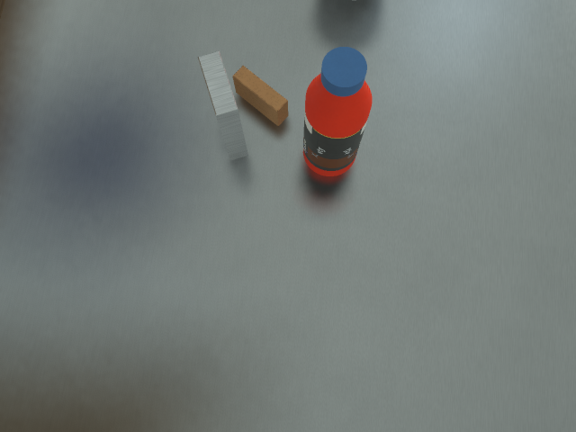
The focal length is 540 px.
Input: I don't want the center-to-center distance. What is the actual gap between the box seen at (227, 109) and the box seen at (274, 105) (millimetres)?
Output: 13
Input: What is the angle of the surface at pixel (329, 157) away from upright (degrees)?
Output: 0
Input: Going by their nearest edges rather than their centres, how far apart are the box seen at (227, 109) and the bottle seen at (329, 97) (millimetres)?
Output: 51
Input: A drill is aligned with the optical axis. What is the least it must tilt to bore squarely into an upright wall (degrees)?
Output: 75
